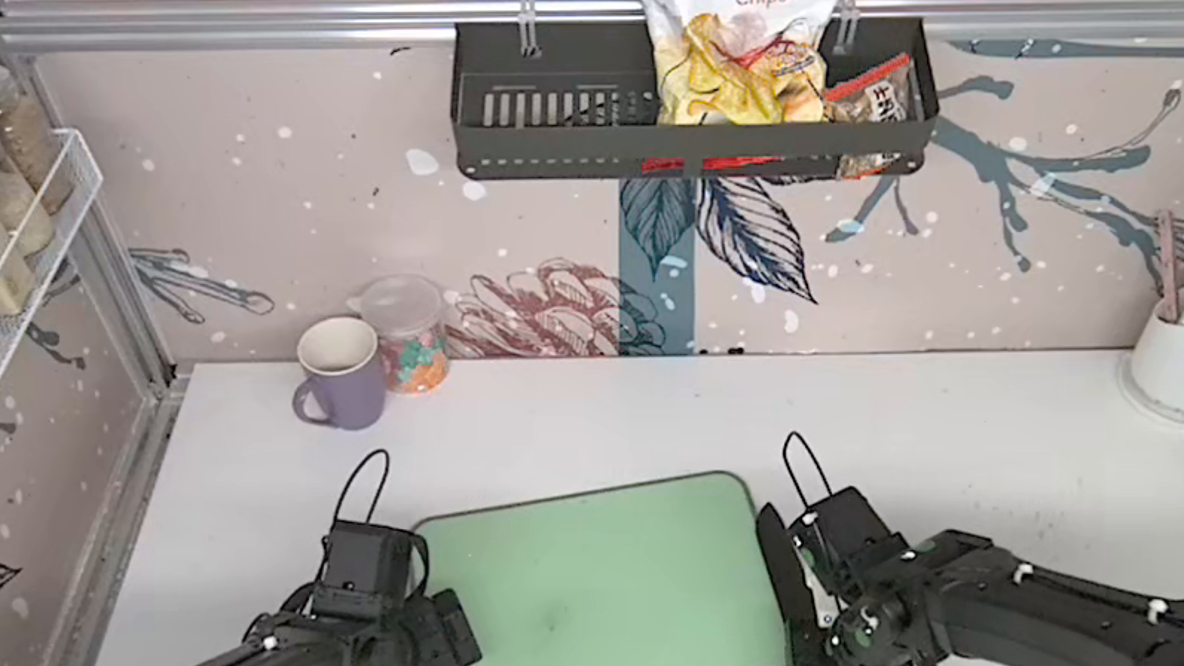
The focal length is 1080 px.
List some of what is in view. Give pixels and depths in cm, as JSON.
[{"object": "small dark snack packet", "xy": [887, 94], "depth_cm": 87.0}]
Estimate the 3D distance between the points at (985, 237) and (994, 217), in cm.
2.5
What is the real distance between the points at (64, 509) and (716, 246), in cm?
75.3
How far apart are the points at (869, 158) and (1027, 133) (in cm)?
30.2
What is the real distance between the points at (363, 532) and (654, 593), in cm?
33.8
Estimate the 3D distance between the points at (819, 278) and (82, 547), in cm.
84.8
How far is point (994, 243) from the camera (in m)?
1.196
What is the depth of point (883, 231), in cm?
117.6
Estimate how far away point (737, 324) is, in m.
1.241
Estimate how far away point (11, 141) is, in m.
0.855
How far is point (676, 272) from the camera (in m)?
1.212
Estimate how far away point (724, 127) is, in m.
0.868
